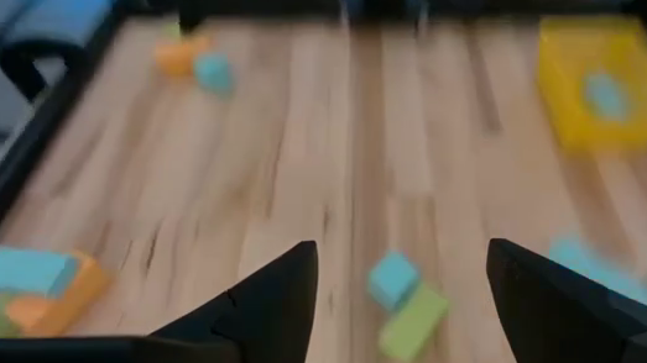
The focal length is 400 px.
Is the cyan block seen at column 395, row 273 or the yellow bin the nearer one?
the cyan block
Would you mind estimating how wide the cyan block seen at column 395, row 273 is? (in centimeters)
3.9 cm
